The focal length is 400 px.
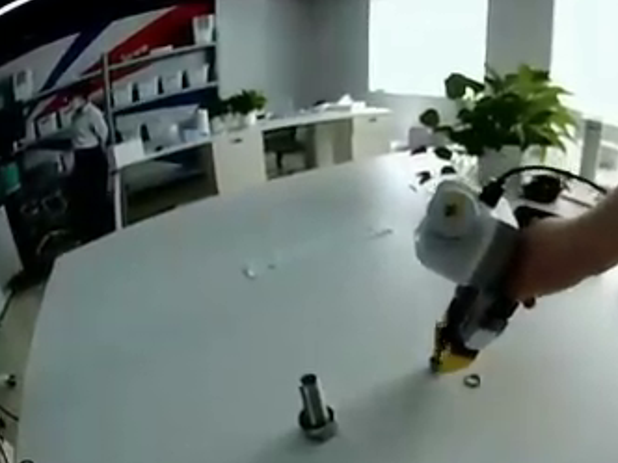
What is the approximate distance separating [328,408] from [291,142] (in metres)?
4.192

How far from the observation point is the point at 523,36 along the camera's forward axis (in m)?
2.235

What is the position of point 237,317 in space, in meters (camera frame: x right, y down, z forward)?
(-0.102, 0.113, 0.538)

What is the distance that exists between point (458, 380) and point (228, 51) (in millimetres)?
5665

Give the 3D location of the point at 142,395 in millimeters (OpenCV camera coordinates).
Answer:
(-211, 176, 416)

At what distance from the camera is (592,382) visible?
0.313 meters

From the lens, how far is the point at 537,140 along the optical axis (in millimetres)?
854

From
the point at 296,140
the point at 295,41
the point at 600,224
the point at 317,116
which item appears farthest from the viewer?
the point at 295,41

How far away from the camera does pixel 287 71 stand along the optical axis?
18.140ft

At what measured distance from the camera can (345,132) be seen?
3.508 m

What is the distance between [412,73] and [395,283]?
3760 mm

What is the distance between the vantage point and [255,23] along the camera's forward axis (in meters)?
5.159

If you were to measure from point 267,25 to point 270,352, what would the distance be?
18.900 ft

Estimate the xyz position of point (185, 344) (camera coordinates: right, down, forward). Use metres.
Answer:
(-0.172, 0.140, 0.498)

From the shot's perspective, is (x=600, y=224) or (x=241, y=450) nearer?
(x=600, y=224)

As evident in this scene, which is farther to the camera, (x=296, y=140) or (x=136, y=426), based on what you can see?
(x=296, y=140)

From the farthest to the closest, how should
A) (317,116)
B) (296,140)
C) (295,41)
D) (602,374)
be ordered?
(295,41)
(296,140)
(317,116)
(602,374)

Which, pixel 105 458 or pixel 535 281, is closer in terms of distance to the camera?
pixel 535 281

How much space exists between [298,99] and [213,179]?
9.906 ft

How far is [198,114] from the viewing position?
3.221 m

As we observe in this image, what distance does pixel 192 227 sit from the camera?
94.2cm

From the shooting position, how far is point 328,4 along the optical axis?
15.971ft

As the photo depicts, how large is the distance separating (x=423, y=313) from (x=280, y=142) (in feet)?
13.225
